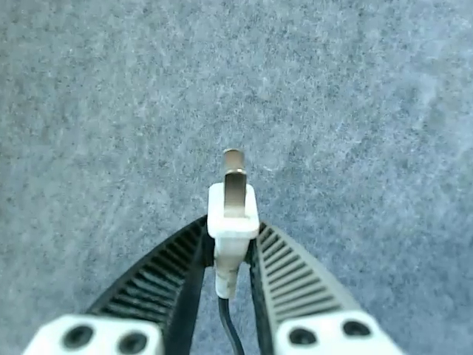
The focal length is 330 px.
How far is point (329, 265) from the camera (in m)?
0.18
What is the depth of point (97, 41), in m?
0.23
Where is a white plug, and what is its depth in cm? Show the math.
Location: (232, 217)
Opposite edges: (208, 224), (259, 224)
Apparent span = 259 - 208 = 51 px
Actual span ≈ 1.6 cm
Depth = focal length × actual span / apparent span = 330 × 1.6 / 51 = 10.4 cm
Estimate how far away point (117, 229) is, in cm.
21.2
